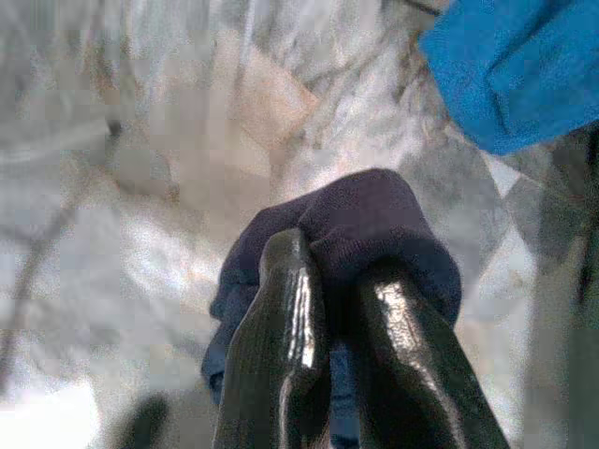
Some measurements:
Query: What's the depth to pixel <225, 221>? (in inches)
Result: Roughly 33.5 inches.
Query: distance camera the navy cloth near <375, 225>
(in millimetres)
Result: Roughly 73 millimetres.
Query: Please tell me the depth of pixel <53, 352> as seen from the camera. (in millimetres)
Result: Roughly 747 millimetres.
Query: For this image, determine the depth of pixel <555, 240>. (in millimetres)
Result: Roughly 974 millimetres.
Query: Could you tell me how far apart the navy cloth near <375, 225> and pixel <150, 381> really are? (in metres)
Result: Roughly 0.827 metres.
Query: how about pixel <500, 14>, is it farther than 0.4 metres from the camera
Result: Yes.
